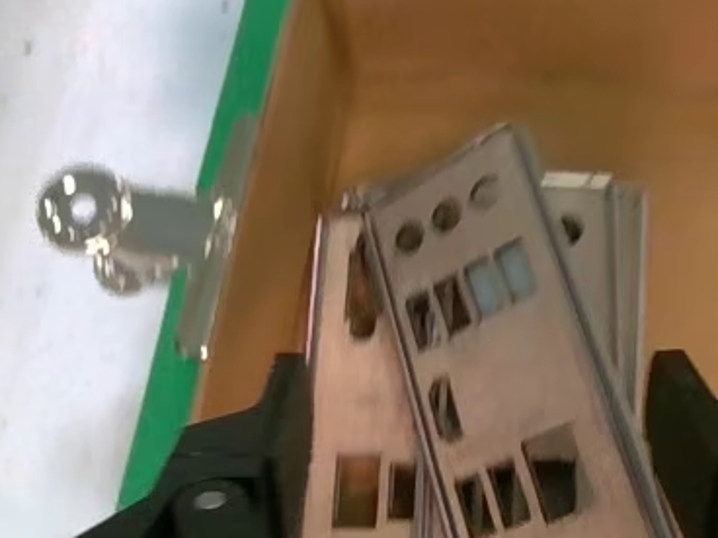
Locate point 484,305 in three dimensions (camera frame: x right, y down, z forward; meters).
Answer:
(0.032, 0.009, 0.213)

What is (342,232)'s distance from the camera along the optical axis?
9.32 inches

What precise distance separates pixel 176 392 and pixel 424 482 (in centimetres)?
7.7

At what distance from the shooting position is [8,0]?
466 millimetres

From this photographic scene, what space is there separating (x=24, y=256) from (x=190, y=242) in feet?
0.590

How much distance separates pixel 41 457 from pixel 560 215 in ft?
0.811

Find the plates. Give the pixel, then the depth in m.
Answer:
[502,439], 0.197 m

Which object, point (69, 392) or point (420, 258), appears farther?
point (69, 392)

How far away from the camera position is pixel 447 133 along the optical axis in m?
0.257

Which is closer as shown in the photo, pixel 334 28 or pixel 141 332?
pixel 334 28

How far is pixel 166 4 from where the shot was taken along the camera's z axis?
1.476 ft

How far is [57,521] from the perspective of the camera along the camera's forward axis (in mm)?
344

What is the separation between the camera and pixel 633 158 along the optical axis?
24.2cm

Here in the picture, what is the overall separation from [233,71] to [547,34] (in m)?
0.103

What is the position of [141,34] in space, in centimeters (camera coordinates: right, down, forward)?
(-10.7, -11.6, 44.4)

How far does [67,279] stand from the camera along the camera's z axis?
39.2 centimetres

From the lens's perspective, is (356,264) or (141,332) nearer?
(356,264)

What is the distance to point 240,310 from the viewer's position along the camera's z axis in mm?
207
